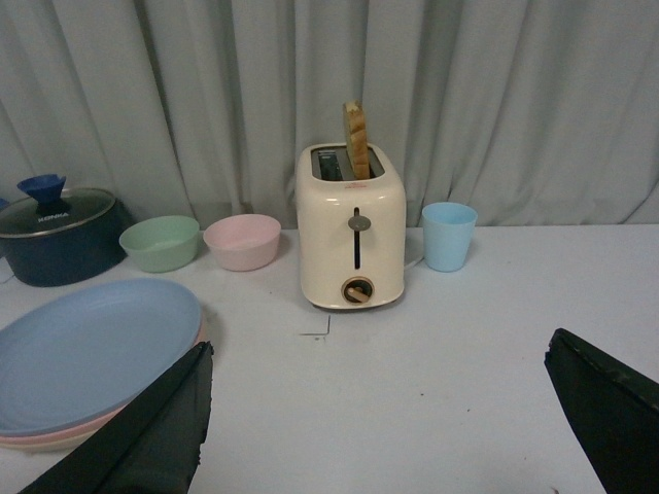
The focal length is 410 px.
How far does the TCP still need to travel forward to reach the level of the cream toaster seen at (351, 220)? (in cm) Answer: 32.0 cm
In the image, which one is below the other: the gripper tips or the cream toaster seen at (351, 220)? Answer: The gripper tips
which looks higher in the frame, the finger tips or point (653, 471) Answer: The finger tips
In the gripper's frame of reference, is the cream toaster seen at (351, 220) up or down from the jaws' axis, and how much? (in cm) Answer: Down 12.0 cm
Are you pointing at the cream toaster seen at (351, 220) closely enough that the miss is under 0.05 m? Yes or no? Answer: No
